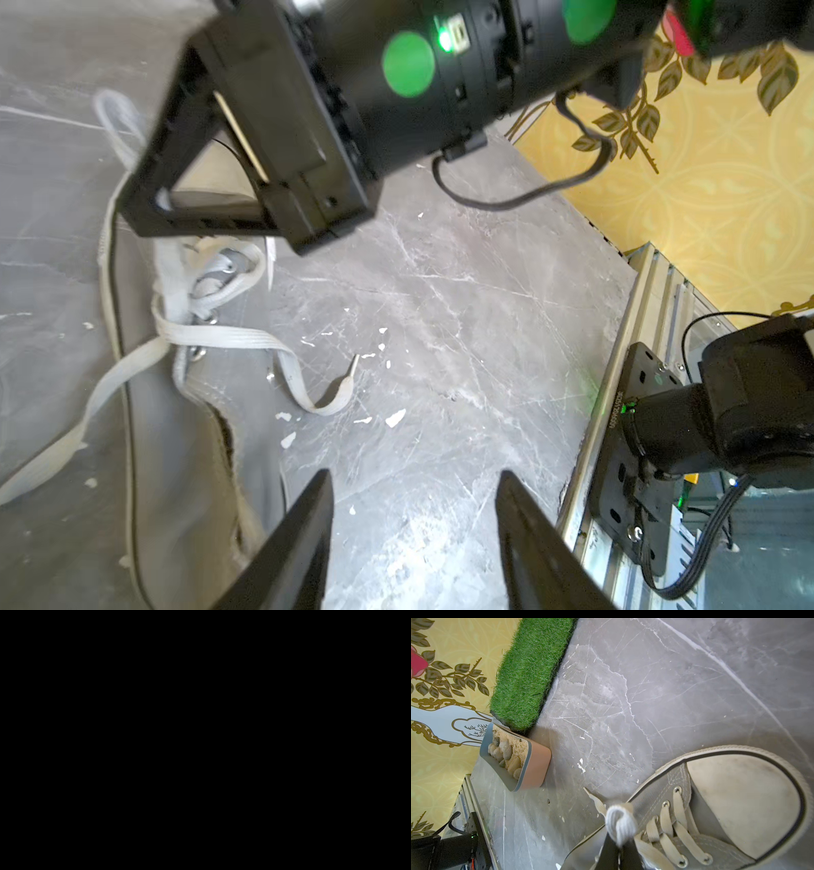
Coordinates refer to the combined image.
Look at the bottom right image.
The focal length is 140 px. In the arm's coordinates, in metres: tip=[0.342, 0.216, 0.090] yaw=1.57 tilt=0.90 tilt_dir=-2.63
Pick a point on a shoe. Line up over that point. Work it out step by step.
Shoe: pixel (738, 792)
Where the gripper would land: (645, 814)
Gap right in the picture: about 0.073 m
Gap up in the picture: about 0.020 m
Picture right, in the arm's axes = (cos(yaw), sin(yaw)) = (cos(1.57), sin(1.57)) = (0.001, 1.000)
Picture up, in the arm's axes = (-sin(yaw), cos(yaw)) = (-1.000, 0.001)
Move = gap right * picture right + gap up * picture up = 0.073 * (0.001, 1.000) + 0.020 * (-1.000, 0.001) = (-0.020, 0.073) m
Target = tip + move = (0.342, 0.216) + (-0.020, 0.073) = (0.322, 0.289) m
Distance to move = sqrt((-0.020)^2 + 0.073^2) = 0.076 m
Already lined up (within 0.02 m)? 0.076 >= 0.02, so no
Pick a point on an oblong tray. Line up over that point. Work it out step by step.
Oblong tray: pixel (539, 768)
Where the gripper would land: (645, 814)
Gap right in the picture: about -0.215 m
Gap up in the picture: about 0.056 m
Picture right, in the arm's axes = (cos(yaw), sin(yaw)) = (cos(1.57), sin(1.57)) = (0.001, 1.000)
Picture up, in the arm's axes = (-sin(yaw), cos(yaw)) = (-1.000, 0.001)
Move = gap right * picture right + gap up * picture up = -0.215 * (0.001, 1.000) + 0.056 * (-1.000, 0.001) = (-0.056, -0.215) m
Target = tip + move = (0.342, 0.216) + (-0.056, -0.215) = (0.286, 0.001) m
Distance to move = sqrt((-0.056)^2 + (-0.215)^2) = 0.222 m
Already lined up (within 0.02 m)? 0.222 >= 0.02, so no
